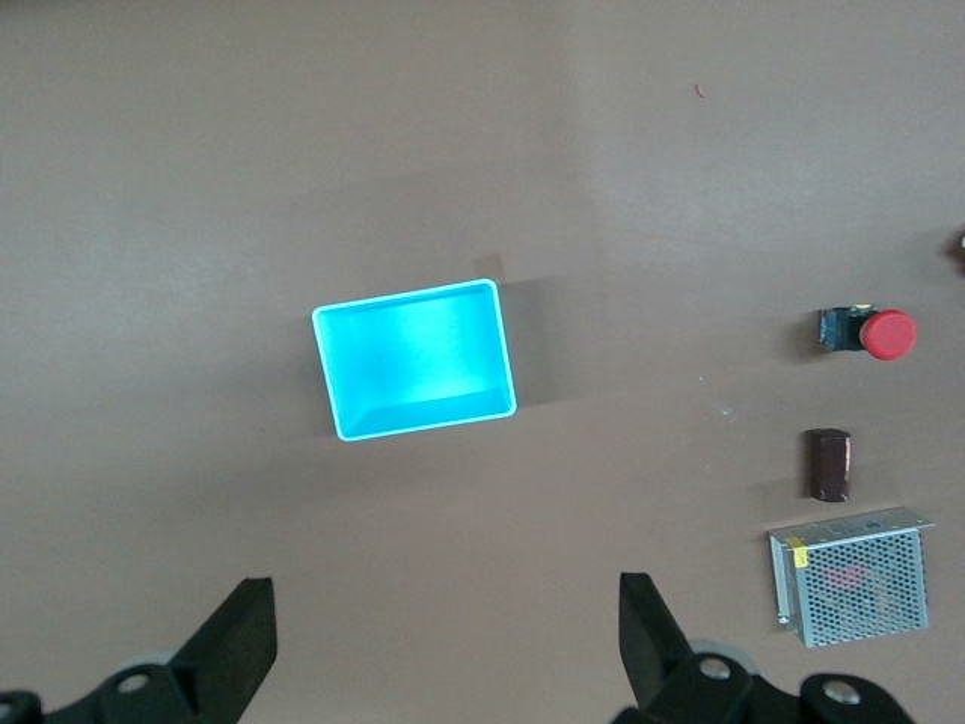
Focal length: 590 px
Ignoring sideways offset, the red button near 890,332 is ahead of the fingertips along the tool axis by 280 millimetres.
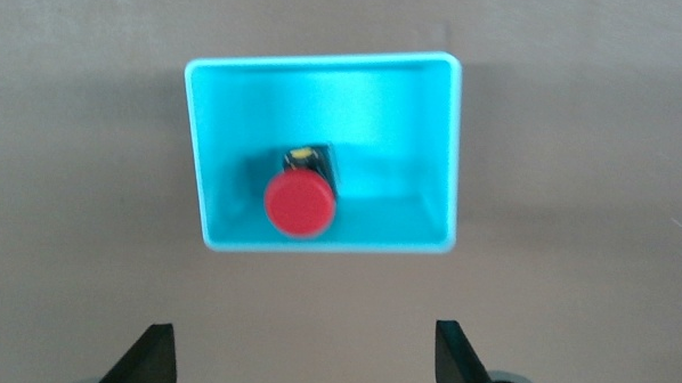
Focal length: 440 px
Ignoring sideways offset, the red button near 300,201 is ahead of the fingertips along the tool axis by 76 millimetres.
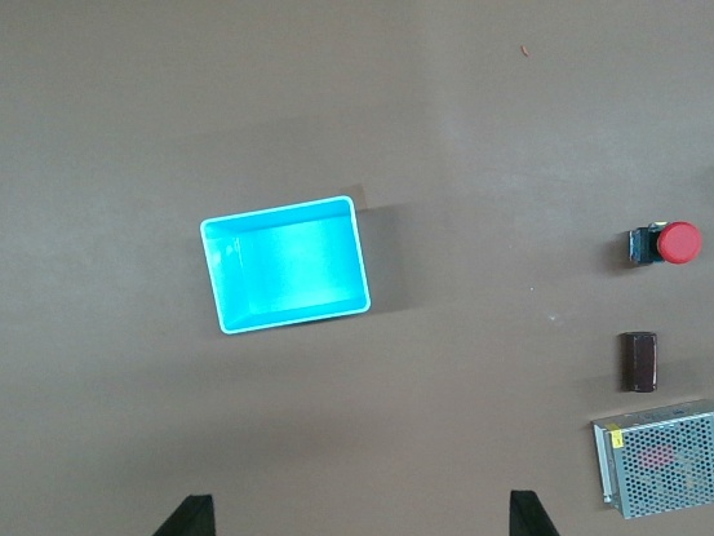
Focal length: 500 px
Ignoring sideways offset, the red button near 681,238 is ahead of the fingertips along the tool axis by 298 millimetres.
